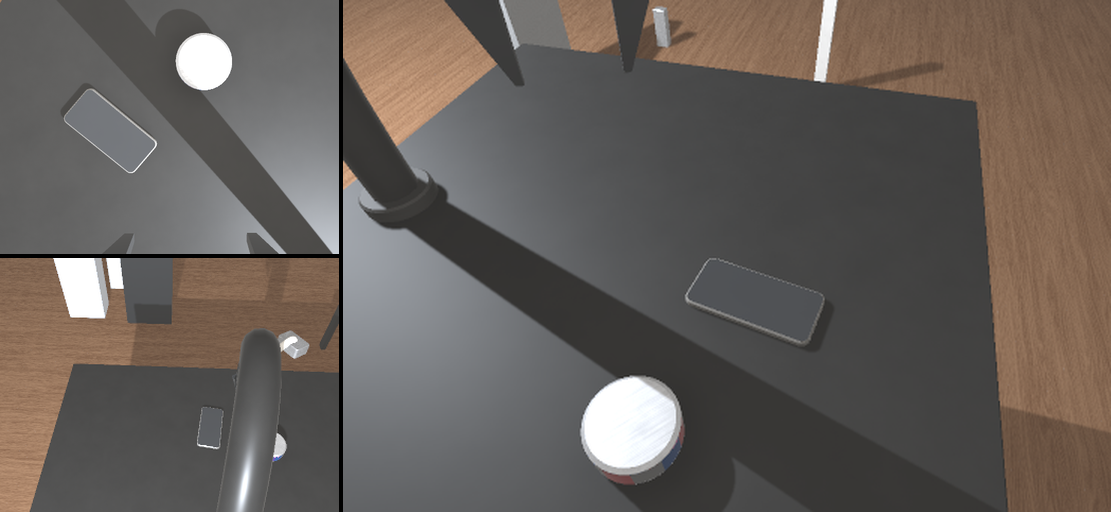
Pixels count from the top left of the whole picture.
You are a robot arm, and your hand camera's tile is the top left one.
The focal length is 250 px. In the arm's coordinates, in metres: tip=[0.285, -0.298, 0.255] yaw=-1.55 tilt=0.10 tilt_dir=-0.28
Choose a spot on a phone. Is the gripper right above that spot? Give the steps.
Phone: at (110, 130)
Going straight down, the gripper lands at: (186, 138)
Error right in the image ≈ -0.121 m
Error up in the image ≈ 0.016 m
Image right, in the arm's axes = (cos(yaw), sin(yaw)) = (cos(-1.55), sin(-1.55)) = (0.021, -1.000)
Image up, in the arm's axes = (-sin(yaw), cos(yaw)) = (1.000, 0.021)
Move = error right · image right + error up · image up = -0.121 · (0.021, -1.000) + 0.016 · (1.000, 0.021) = (0.013, 0.121) m
New position = tip + move = (0.285, -0.298) + (0.013, 0.121) = (0.298, -0.177) m
Length of the move = √(0.013² + 0.121²) = 0.122 m
Lined up (within 0.02 m)? 0.122 ≥ 0.02, so no
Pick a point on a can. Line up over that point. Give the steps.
Can: at (203, 61)
Going straight down, the gripper lands at: (186, 138)
Error right in the image ≈ 0.024 m
Error up in the image ≈ 0.124 m
Image right, in the arm's axes = (cos(yaw), sin(yaw)) = (cos(-1.55), sin(-1.55)) = (0.021, -1.000)
Image up, in the arm's axes = (-sin(yaw), cos(yaw)) = (1.000, 0.021)
Move = error right · image right + error up · image up = 0.024 · (0.021, -1.000) + 0.124 · (1.000, 0.021) = (0.125, -0.021) m
New position = tip + move = (0.285, -0.298) + (0.125, -0.021) = (0.410, -0.319) m
Length of the move = √(0.125² + (-0.021)²) = 0.127 m
Lined up before the move (within 0.02 m)? 0.127 ≥ 0.02, so no
